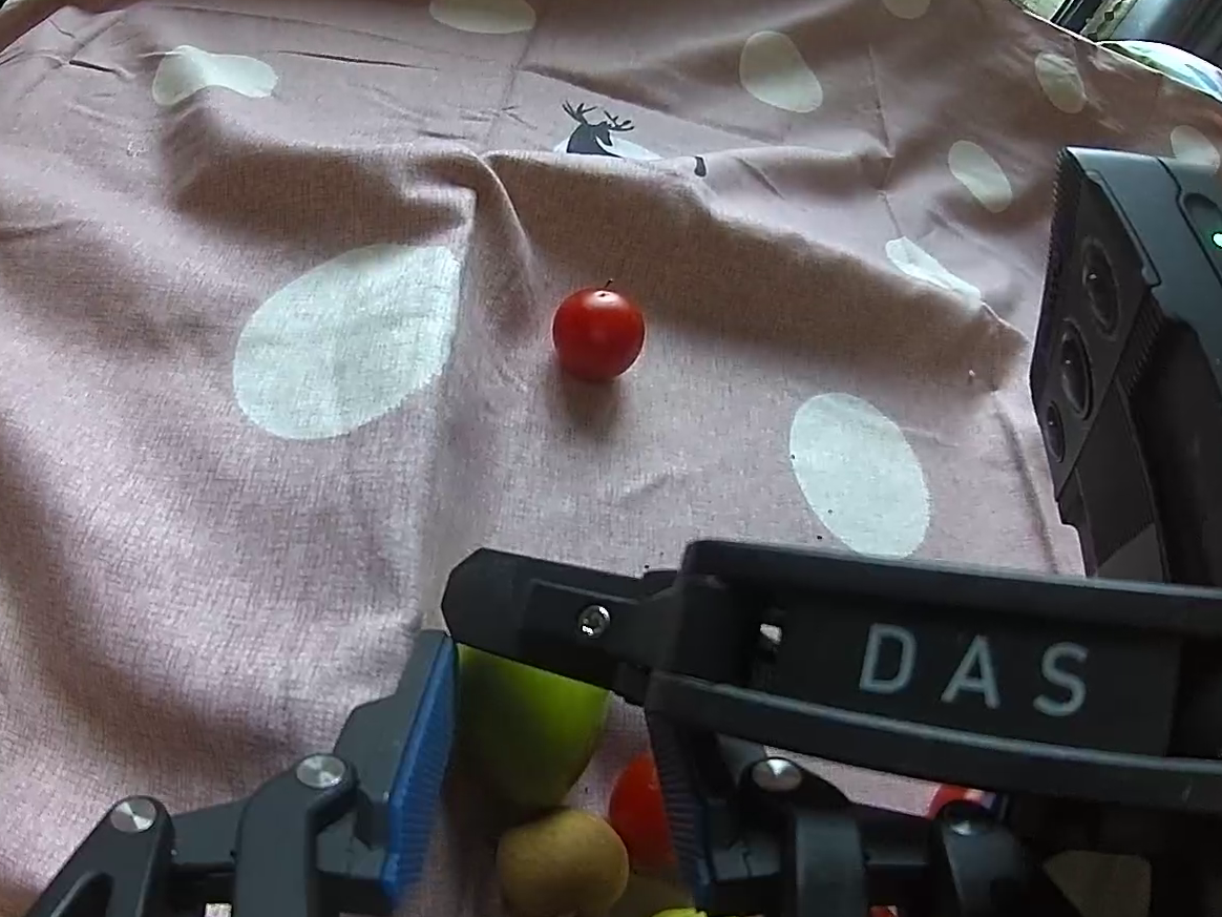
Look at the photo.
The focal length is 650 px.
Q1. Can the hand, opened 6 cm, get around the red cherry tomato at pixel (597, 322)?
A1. yes

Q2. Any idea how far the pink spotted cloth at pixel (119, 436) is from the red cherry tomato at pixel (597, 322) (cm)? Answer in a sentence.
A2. The distance from the pink spotted cloth at pixel (119, 436) to the red cherry tomato at pixel (597, 322) is 13.5 cm.

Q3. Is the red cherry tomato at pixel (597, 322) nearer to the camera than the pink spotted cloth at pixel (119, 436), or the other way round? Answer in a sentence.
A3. Of the pink spotted cloth at pixel (119, 436) and the red cherry tomato at pixel (597, 322), the camera is closer to the pink spotted cloth.

